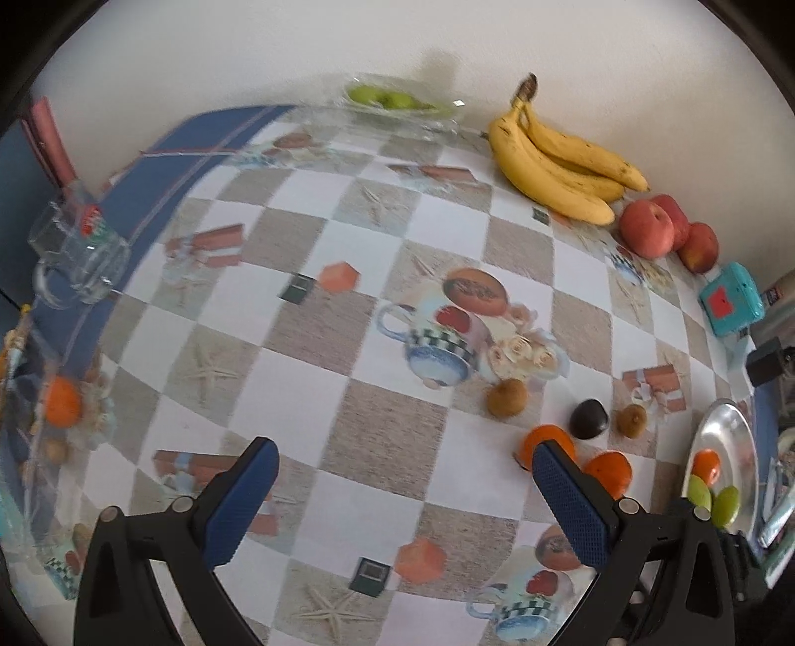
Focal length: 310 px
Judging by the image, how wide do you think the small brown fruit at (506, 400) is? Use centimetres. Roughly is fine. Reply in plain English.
To grasp the small brown fruit at (506, 400), the gripper must open about 3cm.
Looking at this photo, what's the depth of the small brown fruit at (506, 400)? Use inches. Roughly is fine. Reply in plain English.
Relative to the camera, the small brown fruit at (506, 400) sits at a depth of 7in.
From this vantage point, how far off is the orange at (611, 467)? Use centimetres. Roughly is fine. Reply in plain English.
The distance from the camera to the orange at (611, 467) is 15cm.
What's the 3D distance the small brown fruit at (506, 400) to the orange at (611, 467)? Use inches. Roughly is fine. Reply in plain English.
Measured point to point, the small brown fruit at (506, 400) and the orange at (611, 467) are 3in apart.
